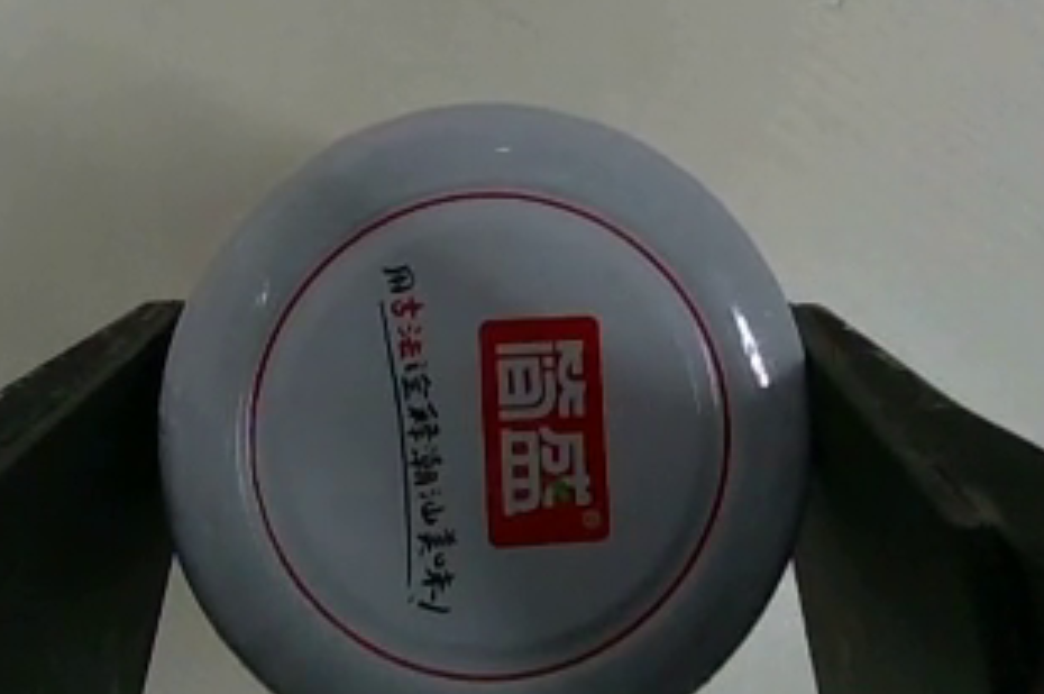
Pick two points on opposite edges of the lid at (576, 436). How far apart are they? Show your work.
True size: about 5.8 cm
Edge pixels: (163, 436), (806, 436)
Size in the image = 806 - 163 = 643 px
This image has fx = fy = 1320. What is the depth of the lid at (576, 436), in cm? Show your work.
Distance from the camera = focal length * true size / size in the image = 1320 * 5.8 / 643 = 11.9 cm
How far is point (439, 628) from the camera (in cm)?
11.4
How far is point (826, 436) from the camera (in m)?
0.12
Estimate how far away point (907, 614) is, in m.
0.09
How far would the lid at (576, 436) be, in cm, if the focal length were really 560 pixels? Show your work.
Distance from the camera = focal length * true size / size in the image = 560 * 5.8 / 643 = 5.1 cm
